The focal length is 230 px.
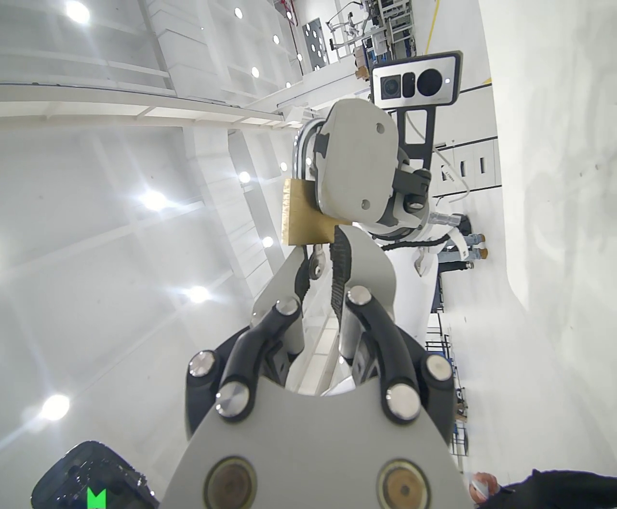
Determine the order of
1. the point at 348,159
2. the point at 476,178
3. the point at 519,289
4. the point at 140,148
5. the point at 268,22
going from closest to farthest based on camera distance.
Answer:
1. the point at 348,159
2. the point at 519,289
3. the point at 476,178
4. the point at 140,148
5. the point at 268,22

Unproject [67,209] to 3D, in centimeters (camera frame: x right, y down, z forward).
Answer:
(-259.5, -35.7, 226.1)

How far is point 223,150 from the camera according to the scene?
12.338 ft

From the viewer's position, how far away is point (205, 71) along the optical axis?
134.12 inches

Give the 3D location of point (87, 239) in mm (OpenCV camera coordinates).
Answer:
(-2475, -40, 2398)

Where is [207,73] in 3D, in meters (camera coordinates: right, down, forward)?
(-1.596, -2.659, 3.446)

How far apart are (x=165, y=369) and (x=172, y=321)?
0.645 m

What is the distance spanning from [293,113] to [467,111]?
158.49 inches

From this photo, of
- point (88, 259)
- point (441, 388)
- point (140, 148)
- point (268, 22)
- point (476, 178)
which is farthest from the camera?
point (268, 22)

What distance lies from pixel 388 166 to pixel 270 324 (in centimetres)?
9.8

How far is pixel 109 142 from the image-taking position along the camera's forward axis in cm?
258.4

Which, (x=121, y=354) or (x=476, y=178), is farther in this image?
(x=121, y=354)

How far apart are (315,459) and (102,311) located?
11.437 feet

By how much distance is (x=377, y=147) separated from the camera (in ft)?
0.382

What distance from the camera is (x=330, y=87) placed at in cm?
442.6

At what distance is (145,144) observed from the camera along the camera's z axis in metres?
2.916

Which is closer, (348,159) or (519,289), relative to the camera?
(348,159)

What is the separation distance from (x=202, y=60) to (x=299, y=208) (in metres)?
4.569

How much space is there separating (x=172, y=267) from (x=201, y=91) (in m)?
2.650

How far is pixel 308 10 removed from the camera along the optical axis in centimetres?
506.8

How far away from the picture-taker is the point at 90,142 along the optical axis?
243.1 centimetres

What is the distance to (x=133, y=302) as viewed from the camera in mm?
2752

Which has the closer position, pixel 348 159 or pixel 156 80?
pixel 348 159
